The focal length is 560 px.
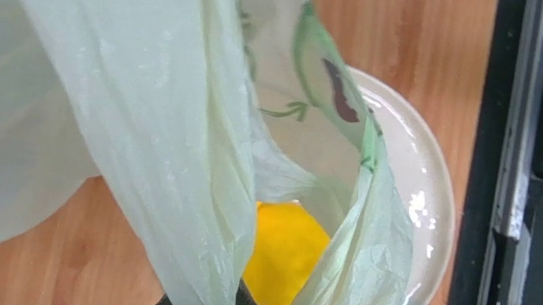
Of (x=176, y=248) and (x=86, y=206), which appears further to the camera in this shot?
(x=86, y=206)

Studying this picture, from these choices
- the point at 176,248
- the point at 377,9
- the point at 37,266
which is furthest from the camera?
the point at 377,9

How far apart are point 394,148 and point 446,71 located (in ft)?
0.247

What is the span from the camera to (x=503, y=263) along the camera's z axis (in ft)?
1.409

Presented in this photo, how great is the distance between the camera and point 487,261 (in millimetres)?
437

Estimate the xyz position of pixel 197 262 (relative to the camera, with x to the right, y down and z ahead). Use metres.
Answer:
(-0.013, 0.020, 0.097)

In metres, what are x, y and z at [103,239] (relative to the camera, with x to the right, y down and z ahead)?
(-0.108, 0.055, 0.345)

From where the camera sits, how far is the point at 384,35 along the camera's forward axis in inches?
16.50

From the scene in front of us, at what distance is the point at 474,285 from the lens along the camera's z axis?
0.432m

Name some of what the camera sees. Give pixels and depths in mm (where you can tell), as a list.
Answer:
- plate [418,183]: 407 mm
- yellow fruit [285,254]

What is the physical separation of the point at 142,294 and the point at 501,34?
0.330 m

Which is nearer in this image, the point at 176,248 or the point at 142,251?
the point at 176,248

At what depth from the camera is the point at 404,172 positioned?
1.325ft

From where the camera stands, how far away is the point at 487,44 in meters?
0.445

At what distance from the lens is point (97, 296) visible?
340 mm

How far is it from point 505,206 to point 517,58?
11.5cm

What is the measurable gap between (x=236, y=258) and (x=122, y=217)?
26.7 cm

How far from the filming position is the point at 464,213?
1.424 ft
